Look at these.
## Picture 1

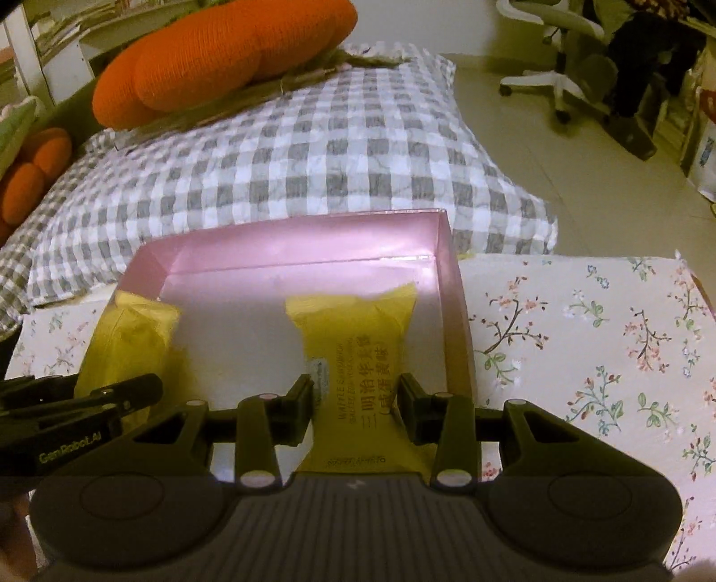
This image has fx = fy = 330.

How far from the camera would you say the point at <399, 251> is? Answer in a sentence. By my estimate, the point at <399, 251> is 23.8 centimetres from the camera.
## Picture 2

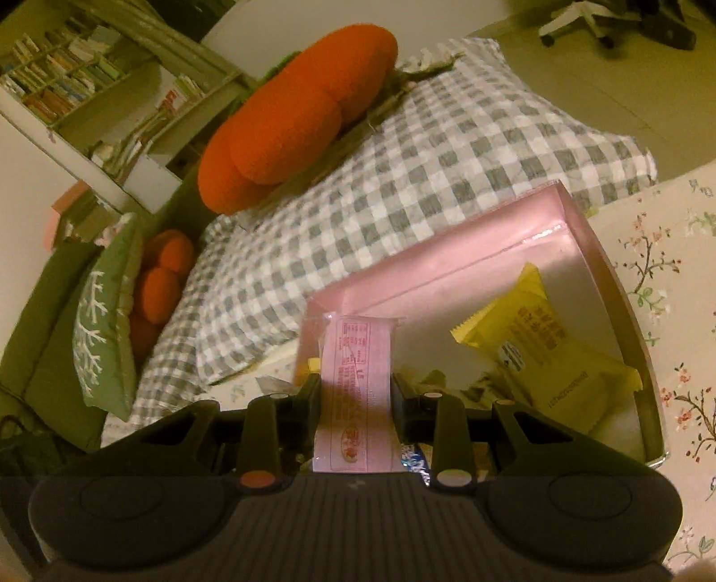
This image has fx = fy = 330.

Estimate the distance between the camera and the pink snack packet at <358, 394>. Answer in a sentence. The camera is separated from the pink snack packet at <358, 394> by 12.2 centimetres.
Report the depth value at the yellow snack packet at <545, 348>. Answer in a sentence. The range from the camera to the yellow snack packet at <545, 348> is 14.4 centimetres.
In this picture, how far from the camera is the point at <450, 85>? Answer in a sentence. The point at <450, 85> lies at roughly 33.5 centimetres from the camera.
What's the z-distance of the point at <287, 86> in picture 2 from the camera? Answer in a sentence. Seen from the camera, the point at <287, 86> in picture 2 lies at a depth of 31.4 centimetres.
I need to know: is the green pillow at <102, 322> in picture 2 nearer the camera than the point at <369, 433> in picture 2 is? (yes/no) no
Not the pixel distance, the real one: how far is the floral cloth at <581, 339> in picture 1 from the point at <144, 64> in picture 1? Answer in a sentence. The vector from the floral cloth at <581, 339> in picture 1 to the point at <144, 64> in picture 1 has a length of 45.9 centimetres.
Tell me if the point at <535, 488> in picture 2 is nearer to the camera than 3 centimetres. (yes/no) no
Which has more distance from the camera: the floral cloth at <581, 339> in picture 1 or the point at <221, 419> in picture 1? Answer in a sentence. Of the point at <221, 419> in picture 1 and the floral cloth at <581, 339> in picture 1, the more remote from the camera is the floral cloth at <581, 339> in picture 1.
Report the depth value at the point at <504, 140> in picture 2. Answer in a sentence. The camera sees the point at <504, 140> in picture 2 at a depth of 22.8 centimetres.
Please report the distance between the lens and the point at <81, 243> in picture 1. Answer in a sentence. The depth at the point at <81, 243> in picture 1 is 25.8 centimetres.
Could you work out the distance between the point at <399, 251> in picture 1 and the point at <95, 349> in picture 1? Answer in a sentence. The direct distance between the point at <399, 251> in picture 1 and the point at <95, 349> in picture 1 works out to 23.1 centimetres.
